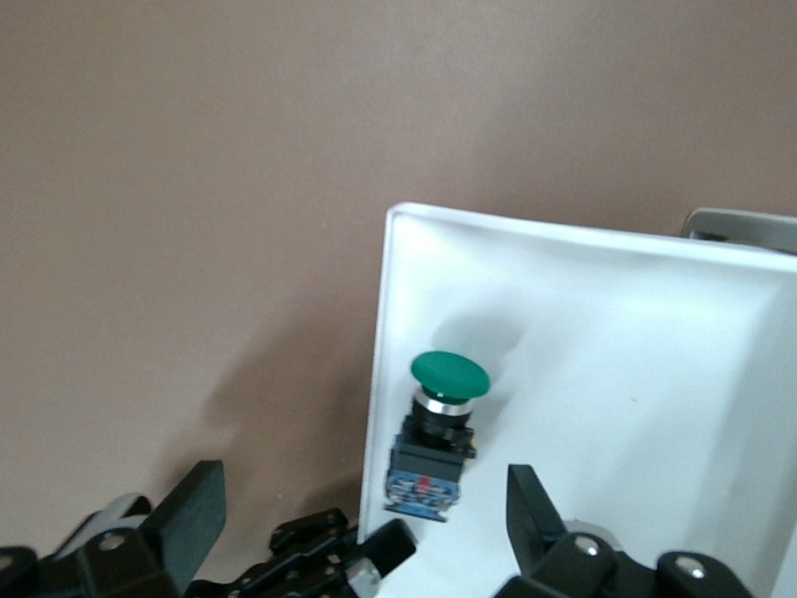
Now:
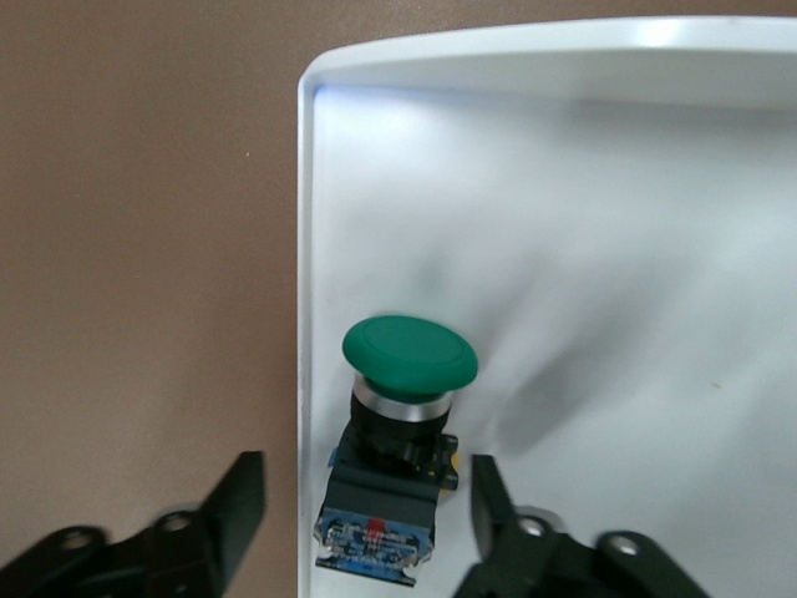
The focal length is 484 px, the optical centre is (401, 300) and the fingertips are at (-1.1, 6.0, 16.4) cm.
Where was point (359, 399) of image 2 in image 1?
[418, 400]
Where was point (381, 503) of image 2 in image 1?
[428, 467]
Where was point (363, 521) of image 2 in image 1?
[416, 478]
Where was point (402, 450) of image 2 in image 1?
[444, 433]
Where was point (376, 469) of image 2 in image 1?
[426, 444]
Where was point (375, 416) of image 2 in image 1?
[427, 411]
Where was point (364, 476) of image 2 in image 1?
[419, 449]
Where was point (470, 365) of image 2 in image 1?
[486, 384]
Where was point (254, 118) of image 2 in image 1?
[330, 201]
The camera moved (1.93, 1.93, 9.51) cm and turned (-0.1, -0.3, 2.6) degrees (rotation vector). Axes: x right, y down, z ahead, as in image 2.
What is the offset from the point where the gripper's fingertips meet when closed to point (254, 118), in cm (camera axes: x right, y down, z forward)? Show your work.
Same point in image 1: (330, 201)
Lens distortion: small
Corrected for the turn = (330, 201) rotated by (0.1, 0.3, -2.6) degrees = (328, 203)
Disparity in y = 203 − 118 = 85 px
Pixels from centre = 203 − 300 = -97 px
Depth = (focal length × move down − pixels from centre × move ahead) ÷ disparity = (484 × 1.93 − (-97) × 9.51) ÷ 85 = (934.12 − (-922.47)) ÷ 85 = 1856.59 ÷ 85 = 21.8 cm
Right of the camera = (x − centre x) × depth ÷ focal length = (254 − 401) × 21.8 ÷ 484 = -6.6 cm
Down from the camera = (y − centre y) × depth ÷ focal length = (118 − 300) × 21.8 ÷ 484 = -8.2 cm
From the fingertips = (right, down, depth) − fingertips = (-6.6, -8.2, 21.8) − (-1.1, 6.0, 16.4) = (-5.5, -14.2, 5.4) cm
Is that point where the fingertips would close? no
